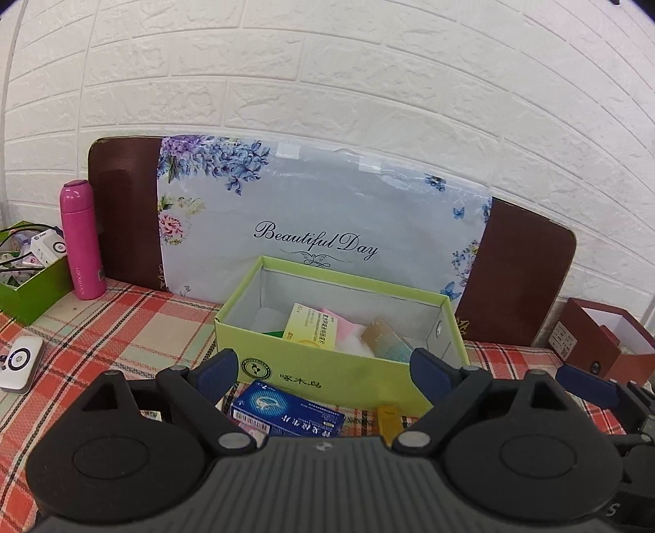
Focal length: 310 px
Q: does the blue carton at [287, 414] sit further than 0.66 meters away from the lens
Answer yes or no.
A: no
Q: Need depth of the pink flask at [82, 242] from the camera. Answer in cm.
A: 37.0 centimeters
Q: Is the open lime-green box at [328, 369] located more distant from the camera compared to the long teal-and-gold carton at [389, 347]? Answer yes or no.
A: no
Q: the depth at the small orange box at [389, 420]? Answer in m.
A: 0.302 meters
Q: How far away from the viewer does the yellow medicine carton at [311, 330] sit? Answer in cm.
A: 38.8 centimeters
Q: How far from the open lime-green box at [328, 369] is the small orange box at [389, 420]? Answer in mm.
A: 92 millimeters
